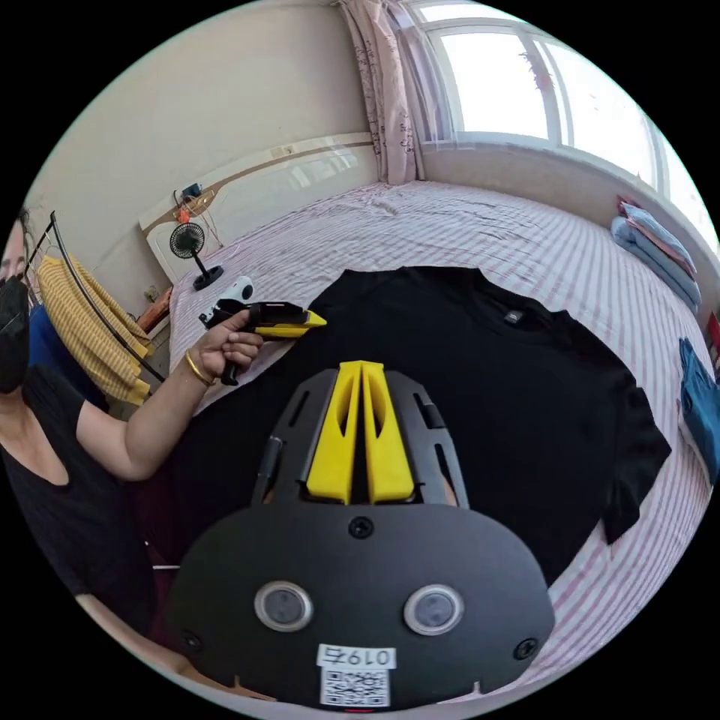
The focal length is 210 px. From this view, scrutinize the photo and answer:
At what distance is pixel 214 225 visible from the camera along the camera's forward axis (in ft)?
3.582

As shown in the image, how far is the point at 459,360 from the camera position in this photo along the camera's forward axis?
1.036 feet

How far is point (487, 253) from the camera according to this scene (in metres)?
0.504

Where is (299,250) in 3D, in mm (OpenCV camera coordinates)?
(-278, -505, 821)

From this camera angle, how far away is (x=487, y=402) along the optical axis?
0.263m

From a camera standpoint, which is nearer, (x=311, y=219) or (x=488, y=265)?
(x=488, y=265)

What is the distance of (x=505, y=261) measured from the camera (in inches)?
18.28

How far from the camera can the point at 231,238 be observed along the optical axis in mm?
1228

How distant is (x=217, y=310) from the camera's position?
0.346 metres

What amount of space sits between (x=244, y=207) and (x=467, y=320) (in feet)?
5.706

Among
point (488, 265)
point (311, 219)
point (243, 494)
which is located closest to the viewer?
point (243, 494)

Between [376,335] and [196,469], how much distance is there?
0.417 m

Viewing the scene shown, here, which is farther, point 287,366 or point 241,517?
point 287,366

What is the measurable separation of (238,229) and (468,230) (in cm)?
154.9

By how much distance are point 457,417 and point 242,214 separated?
5.997 feet

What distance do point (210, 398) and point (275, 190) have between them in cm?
169.8

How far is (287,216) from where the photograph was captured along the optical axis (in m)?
1.355

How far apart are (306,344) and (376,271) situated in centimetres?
30.1

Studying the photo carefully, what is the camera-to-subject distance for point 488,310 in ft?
1.207

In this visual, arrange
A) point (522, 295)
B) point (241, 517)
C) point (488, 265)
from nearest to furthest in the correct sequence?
point (241, 517) < point (522, 295) < point (488, 265)

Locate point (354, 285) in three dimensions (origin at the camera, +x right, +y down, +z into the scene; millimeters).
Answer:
(-23, -208, 523)

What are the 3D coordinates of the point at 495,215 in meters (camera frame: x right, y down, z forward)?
(0.623, -0.704, 0.724)

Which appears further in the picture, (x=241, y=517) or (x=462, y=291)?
(x=462, y=291)
